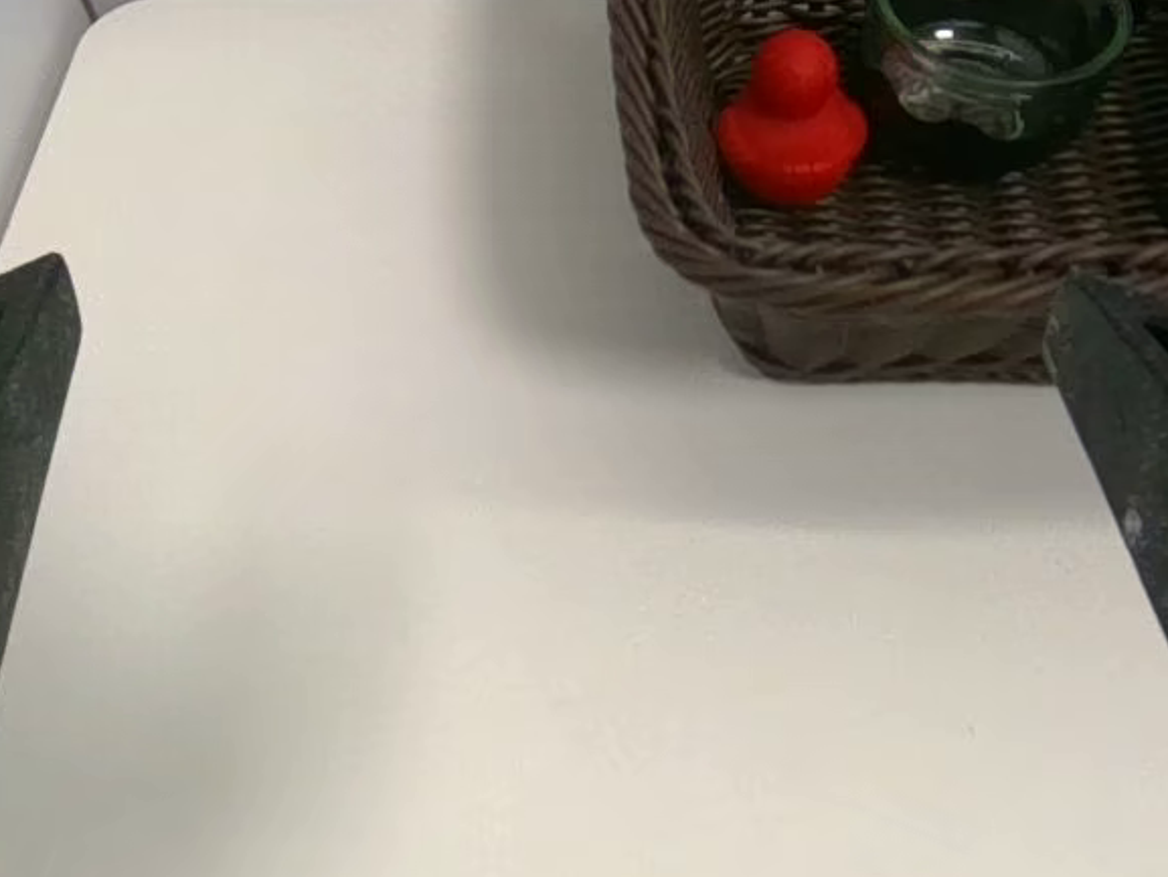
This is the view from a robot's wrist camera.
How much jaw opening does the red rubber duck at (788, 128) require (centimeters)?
4.1 centimeters
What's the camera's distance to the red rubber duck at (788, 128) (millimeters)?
404 millimeters
